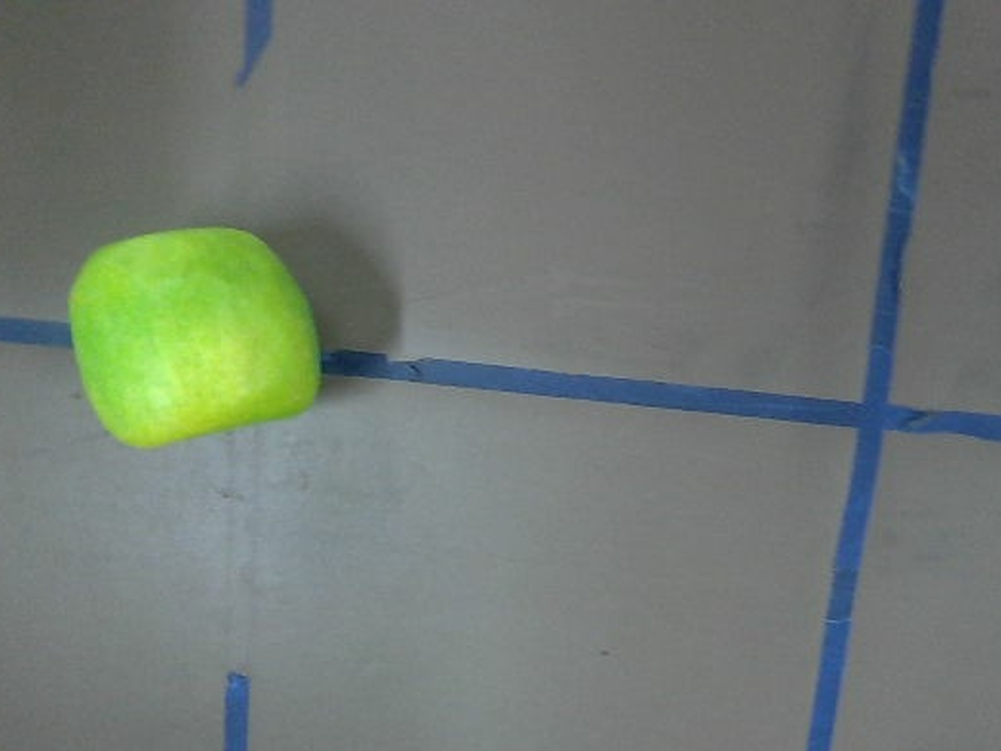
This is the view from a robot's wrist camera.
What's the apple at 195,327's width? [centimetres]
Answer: My estimate is 7.7 centimetres.
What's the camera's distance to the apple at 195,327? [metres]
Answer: Around 0.290 metres.
